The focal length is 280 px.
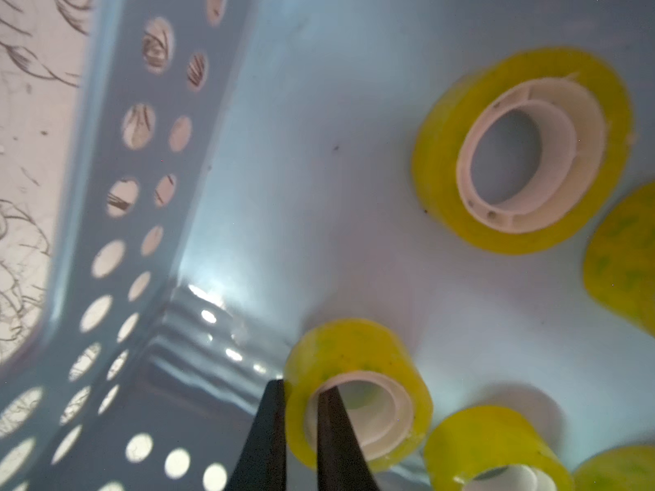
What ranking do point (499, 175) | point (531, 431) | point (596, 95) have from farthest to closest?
point (531, 431)
point (499, 175)
point (596, 95)

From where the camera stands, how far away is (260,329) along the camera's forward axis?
0.11 m

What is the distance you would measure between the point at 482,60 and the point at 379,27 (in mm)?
33

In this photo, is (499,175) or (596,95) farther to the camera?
(499,175)

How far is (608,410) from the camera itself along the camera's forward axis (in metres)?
0.12

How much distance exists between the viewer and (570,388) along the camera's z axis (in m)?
0.12

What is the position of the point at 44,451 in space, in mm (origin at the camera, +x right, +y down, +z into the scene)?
(-92, 62, 83)

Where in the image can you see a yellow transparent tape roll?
[361,352]

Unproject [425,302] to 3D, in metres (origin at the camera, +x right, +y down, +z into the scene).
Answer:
(0.037, 0.020, 0.109)

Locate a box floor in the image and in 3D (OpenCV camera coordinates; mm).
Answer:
[479, 358], at (60, 42, 116)

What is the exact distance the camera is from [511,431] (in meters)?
0.11

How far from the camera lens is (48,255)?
0.10 m

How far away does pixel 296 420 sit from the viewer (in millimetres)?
82

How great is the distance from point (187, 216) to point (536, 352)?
14.2 centimetres

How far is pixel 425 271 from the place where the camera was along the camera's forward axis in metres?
0.10

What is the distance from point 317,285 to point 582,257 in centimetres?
9.5

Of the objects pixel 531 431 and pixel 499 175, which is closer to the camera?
pixel 499 175

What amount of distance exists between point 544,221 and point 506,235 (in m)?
0.01

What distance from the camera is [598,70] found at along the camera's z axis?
0.239ft
